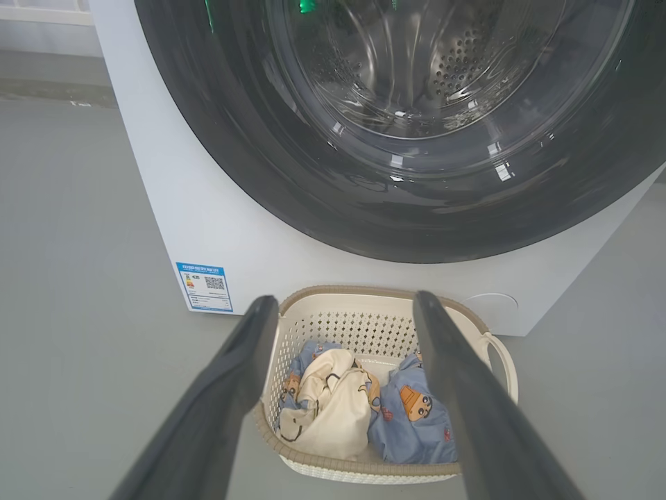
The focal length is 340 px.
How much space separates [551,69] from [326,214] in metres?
0.271

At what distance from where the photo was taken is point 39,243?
663mm

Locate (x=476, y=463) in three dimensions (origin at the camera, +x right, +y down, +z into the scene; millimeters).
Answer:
(28, 42, 65)

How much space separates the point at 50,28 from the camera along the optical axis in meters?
0.993

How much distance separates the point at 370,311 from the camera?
508 millimetres

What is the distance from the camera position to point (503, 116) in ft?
1.178

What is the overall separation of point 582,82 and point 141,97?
423 millimetres

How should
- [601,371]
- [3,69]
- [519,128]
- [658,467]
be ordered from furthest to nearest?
[3,69] → [601,371] → [658,467] → [519,128]

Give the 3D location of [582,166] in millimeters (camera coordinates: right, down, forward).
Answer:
(247, -83, 322)

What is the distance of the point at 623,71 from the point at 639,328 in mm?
610

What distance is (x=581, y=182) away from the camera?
1.078ft

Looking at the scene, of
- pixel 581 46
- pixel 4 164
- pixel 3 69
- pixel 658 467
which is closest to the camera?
pixel 581 46

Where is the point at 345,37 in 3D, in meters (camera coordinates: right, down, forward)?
(0.012, -0.211, 0.333)

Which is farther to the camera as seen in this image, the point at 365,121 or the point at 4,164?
the point at 4,164

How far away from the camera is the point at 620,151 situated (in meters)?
0.303

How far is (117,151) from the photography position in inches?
35.16

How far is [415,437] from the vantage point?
1.374 feet

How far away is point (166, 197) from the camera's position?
0.417 meters

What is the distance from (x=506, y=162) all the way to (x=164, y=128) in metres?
0.360

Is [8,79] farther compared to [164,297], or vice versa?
[8,79]

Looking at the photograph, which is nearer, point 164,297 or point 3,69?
point 164,297

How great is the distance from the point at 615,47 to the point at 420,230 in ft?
0.791

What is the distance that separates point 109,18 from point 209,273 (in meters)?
0.317
